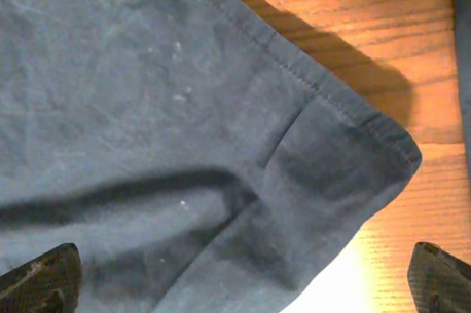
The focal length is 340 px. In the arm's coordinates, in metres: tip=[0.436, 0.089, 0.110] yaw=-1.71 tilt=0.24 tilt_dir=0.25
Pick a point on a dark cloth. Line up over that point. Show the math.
Dark cloth: pixel (139, 133)
Spot straight below the gripper: (261, 167)
Gap right in the picture: about -0.076 m
Gap up in the picture: about 0.020 m
Picture right, in the arm's axes = (cos(yaw), sin(yaw)) = (cos(-1.71), sin(-1.71)) = (-0.139, -0.990)
Picture up, in the arm's axes = (-sin(yaw), cos(yaw)) = (0.990, -0.139)
Move = gap right * picture right + gap up * picture up = -0.076 * (-0.139, -0.990) + 0.020 * (0.990, -0.139) = (0.030, 0.072) m
Target = tip + move = (0.436, 0.089) + (0.030, 0.072) = (0.466, 0.161) m
Distance to move = sqrt(0.030^2 + 0.072^2) = 0.078 m
Lined up to begin with (within 0.02 m)? 0.078 >= 0.02, so no
